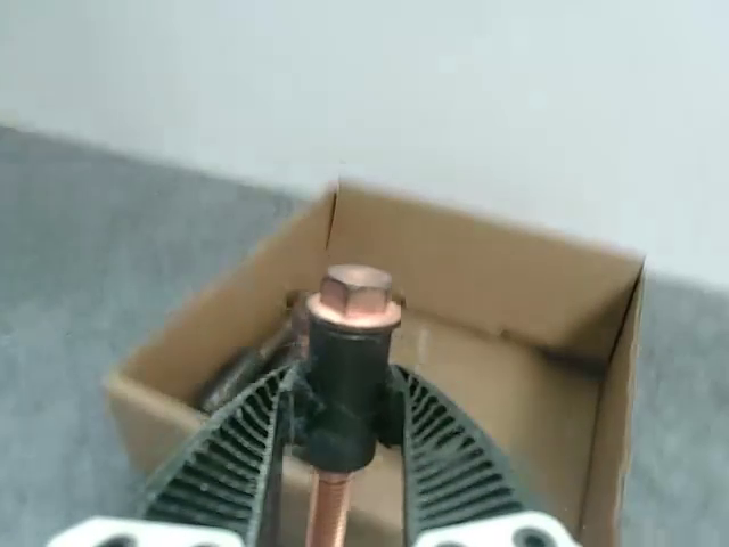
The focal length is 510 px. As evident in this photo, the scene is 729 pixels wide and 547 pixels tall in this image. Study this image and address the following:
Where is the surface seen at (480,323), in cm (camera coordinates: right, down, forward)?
(5.2, 2.5, 26.0)

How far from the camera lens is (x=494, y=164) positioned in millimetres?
310

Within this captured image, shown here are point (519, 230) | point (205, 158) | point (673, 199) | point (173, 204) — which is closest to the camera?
point (519, 230)

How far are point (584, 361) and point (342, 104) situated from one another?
0.208 m

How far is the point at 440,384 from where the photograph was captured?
23.3cm

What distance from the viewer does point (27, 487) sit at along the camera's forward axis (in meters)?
0.189

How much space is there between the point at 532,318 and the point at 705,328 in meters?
0.104

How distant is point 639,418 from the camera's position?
8.86 inches

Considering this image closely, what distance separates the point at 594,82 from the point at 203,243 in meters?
0.239

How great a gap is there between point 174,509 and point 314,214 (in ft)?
0.625

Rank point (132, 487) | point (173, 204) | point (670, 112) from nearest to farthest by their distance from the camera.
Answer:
point (132, 487) < point (670, 112) < point (173, 204)

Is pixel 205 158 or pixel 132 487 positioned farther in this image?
pixel 205 158

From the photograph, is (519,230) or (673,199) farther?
(673,199)

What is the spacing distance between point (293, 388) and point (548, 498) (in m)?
0.129

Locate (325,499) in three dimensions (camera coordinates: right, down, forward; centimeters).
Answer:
(-1.2, 5.3, 12.1)

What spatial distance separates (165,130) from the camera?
387 millimetres

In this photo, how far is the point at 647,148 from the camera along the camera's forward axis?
0.904ft

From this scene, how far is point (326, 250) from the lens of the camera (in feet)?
0.899

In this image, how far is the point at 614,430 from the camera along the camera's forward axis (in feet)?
0.575

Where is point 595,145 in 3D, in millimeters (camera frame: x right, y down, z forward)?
(119, -71, 284)

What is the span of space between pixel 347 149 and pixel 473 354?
6.55 inches

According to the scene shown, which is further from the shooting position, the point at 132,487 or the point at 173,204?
the point at 173,204

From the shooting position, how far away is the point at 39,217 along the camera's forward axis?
334mm
